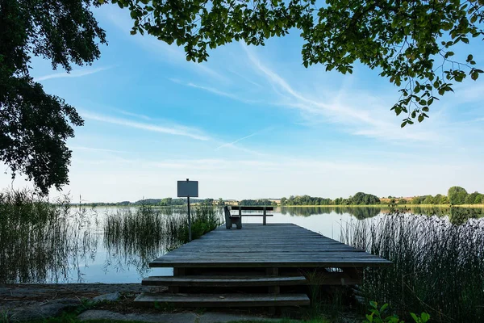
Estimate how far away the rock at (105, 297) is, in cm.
433.2
